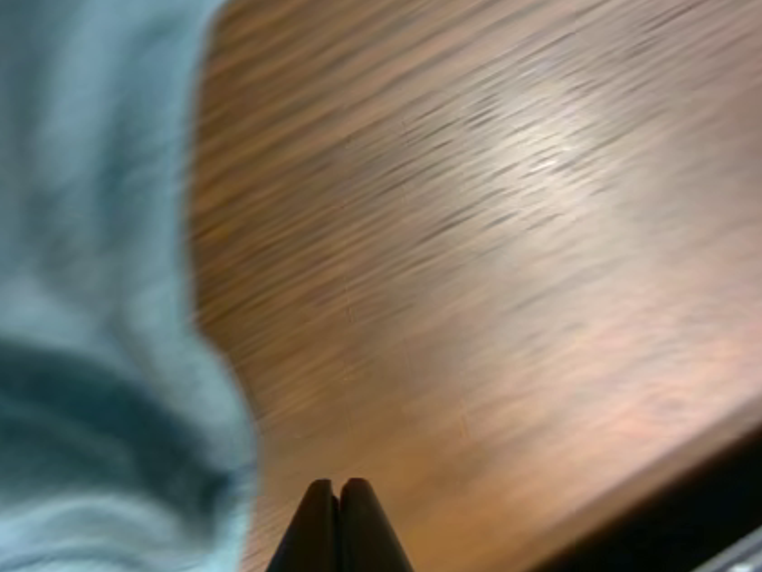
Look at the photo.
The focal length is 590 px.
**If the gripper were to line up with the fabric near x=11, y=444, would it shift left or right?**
left

